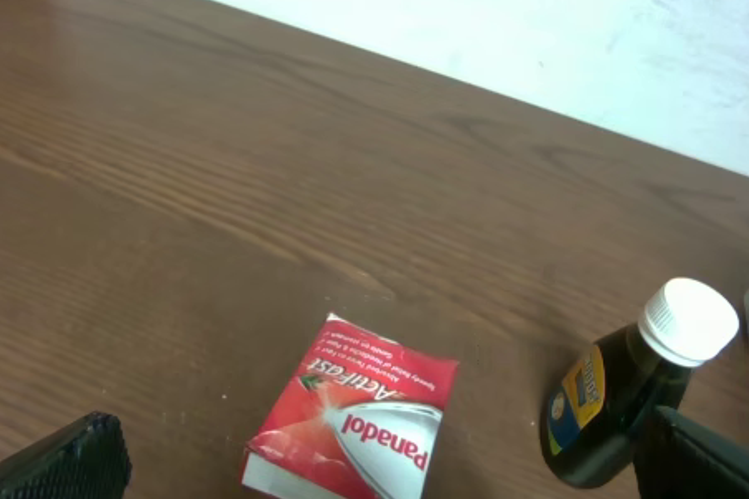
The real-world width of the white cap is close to 1.2 in.
